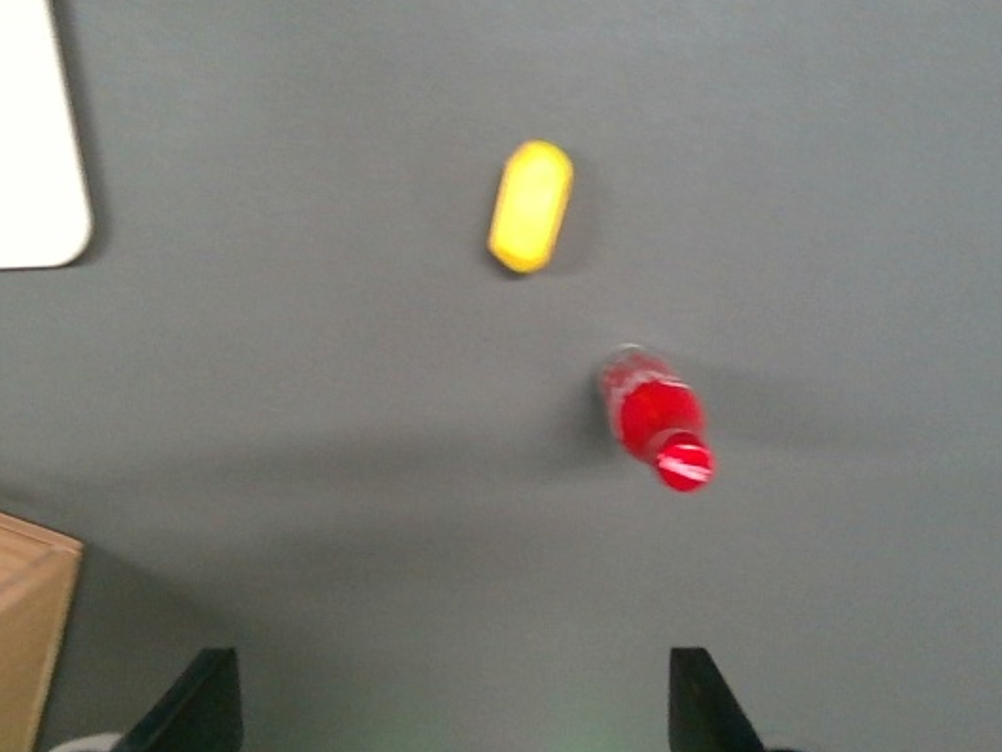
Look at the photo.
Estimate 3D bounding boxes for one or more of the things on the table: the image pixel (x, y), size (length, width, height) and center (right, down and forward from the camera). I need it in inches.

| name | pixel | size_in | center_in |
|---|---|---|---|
| red bottle | [652, 411] | [1.7, 1.5, 7.3] | [3.5, 0.5, 17.5] |

